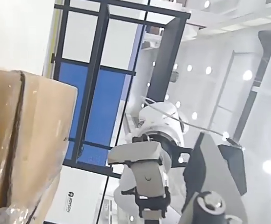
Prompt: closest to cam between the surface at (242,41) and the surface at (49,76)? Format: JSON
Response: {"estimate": "surface at (49,76)"}

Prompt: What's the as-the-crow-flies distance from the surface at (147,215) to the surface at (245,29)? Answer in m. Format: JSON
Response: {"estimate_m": 6.37}

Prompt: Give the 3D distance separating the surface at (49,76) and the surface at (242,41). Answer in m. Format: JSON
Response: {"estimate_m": 4.61}

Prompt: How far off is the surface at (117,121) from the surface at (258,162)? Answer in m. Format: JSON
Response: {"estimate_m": 3.32}

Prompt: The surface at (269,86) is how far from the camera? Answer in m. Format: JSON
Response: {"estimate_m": 5.29}

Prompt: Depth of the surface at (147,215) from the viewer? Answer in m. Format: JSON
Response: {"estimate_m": 0.32}

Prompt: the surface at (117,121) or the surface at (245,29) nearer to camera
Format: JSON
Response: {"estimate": "surface at (117,121)"}

